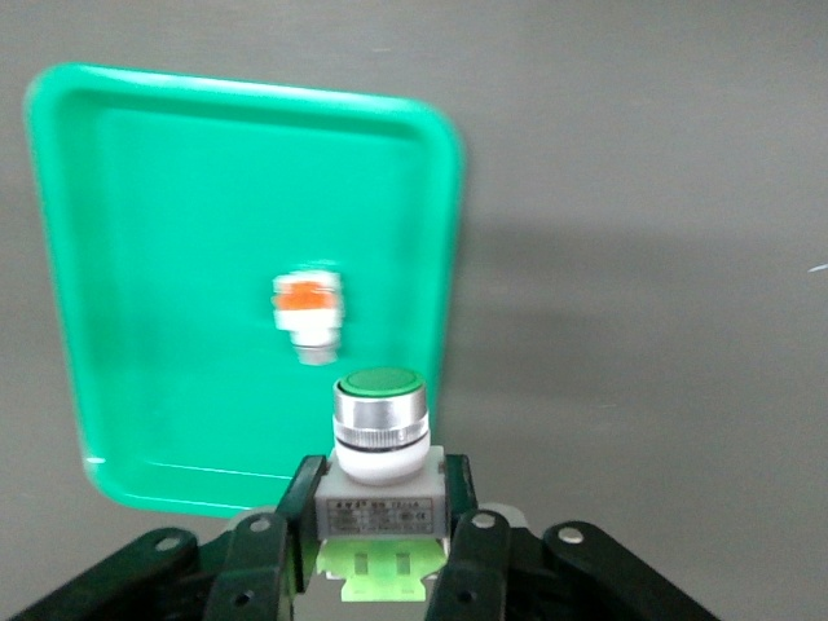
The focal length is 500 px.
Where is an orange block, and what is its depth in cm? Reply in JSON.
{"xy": [305, 303], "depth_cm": 33.8}
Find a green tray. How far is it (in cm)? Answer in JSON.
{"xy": [155, 194], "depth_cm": 34.1}
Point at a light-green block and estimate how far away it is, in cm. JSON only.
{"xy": [382, 569], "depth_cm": 14.1}
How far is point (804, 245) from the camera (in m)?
0.34
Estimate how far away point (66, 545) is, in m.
0.46
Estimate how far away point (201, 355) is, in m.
0.39
